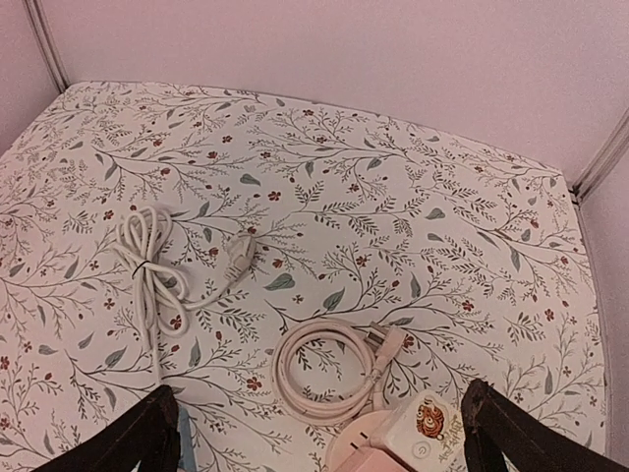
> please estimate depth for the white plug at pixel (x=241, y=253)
352 mm
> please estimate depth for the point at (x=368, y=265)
387 mm
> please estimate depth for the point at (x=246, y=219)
413 mm
